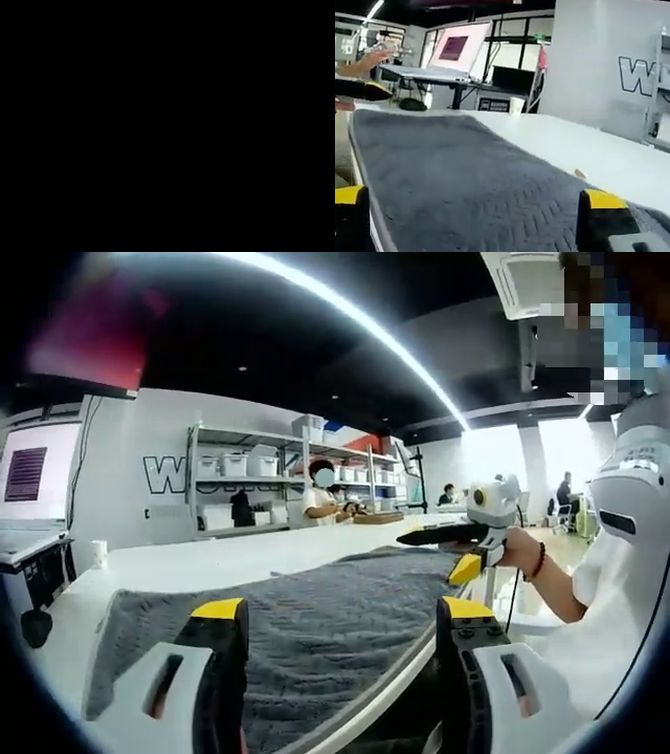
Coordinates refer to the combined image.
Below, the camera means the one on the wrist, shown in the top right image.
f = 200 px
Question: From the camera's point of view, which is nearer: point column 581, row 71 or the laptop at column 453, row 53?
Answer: The laptop at column 453, row 53 sits closer.

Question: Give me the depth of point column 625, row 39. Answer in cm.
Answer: Roughly 224.4 cm from the viewpoint.

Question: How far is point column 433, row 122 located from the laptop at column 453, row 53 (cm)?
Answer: Just about 39.3 cm.

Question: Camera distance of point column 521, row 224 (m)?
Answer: 0.202 m.

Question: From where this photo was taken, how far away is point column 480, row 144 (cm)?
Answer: I'd estimate 43.3 cm.

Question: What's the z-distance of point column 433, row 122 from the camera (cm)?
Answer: Around 48.9 cm.

